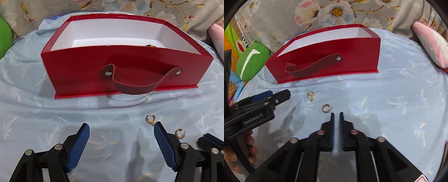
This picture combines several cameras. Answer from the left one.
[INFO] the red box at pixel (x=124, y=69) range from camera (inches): 6.6
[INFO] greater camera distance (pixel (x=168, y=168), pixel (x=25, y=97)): pixel (x=25, y=97)
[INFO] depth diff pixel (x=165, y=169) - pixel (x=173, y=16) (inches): -12.3
